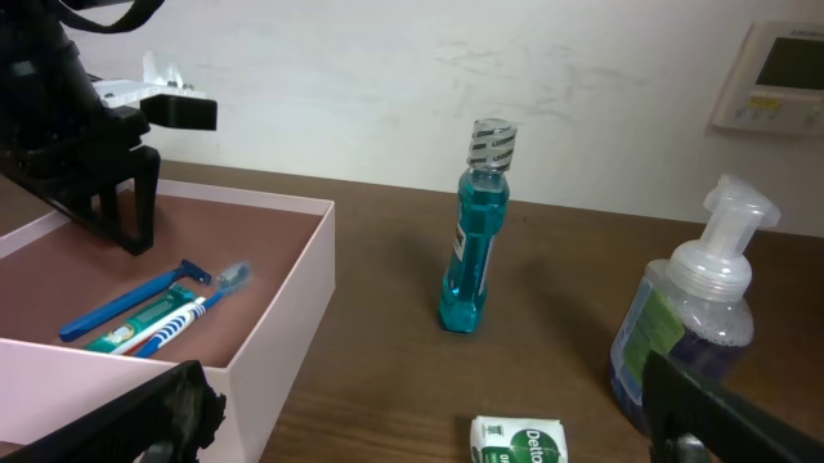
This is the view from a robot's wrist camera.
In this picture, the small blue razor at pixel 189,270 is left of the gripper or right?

left

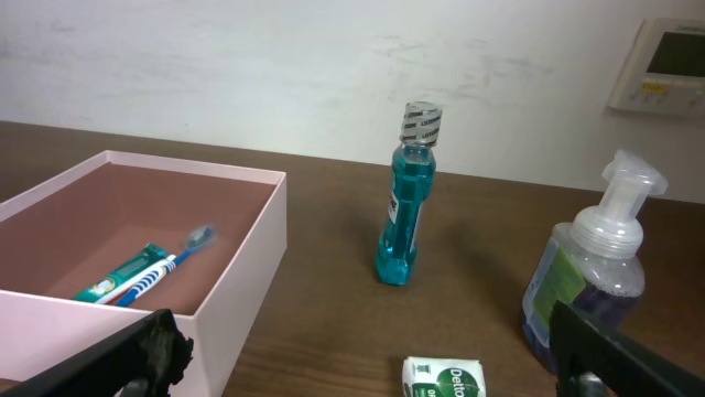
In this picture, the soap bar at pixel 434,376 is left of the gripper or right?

right

